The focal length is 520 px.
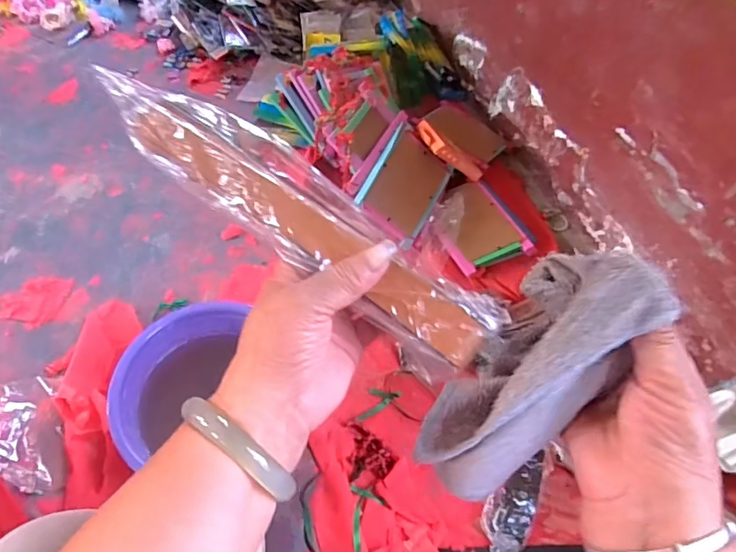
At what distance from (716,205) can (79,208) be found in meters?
1.172

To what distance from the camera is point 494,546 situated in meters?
0.755

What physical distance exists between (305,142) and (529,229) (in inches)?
21.62

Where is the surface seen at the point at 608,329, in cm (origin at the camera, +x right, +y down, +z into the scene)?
(11.9, 2.7, 27.1)

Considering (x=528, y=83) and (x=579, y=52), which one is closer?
(x=579, y=52)

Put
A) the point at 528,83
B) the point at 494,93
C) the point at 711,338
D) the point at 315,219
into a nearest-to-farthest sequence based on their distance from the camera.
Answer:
the point at 315,219
the point at 711,338
the point at 528,83
the point at 494,93

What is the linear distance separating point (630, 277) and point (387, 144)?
2.789 ft

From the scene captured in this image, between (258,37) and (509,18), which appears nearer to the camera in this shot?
(509,18)

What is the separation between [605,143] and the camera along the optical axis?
43.22 inches

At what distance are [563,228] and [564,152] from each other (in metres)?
0.170

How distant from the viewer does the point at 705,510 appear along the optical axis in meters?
0.259

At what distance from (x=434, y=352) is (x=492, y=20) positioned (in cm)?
126.0

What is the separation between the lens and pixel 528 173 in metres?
1.312

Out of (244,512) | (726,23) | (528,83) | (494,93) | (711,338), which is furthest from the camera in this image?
(494,93)

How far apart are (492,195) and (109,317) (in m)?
0.830

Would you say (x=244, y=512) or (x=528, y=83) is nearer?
(x=244, y=512)

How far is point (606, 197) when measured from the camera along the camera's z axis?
112.8cm

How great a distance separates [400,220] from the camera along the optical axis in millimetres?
1108

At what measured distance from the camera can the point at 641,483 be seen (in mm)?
267

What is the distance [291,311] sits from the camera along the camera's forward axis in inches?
10.60

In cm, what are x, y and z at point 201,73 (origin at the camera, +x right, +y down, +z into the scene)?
(-45.7, -55.3, 138.0)

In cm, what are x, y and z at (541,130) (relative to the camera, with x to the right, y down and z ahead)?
(39.8, -33.7, 124.3)

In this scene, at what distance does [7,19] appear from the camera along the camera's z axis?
138.1cm
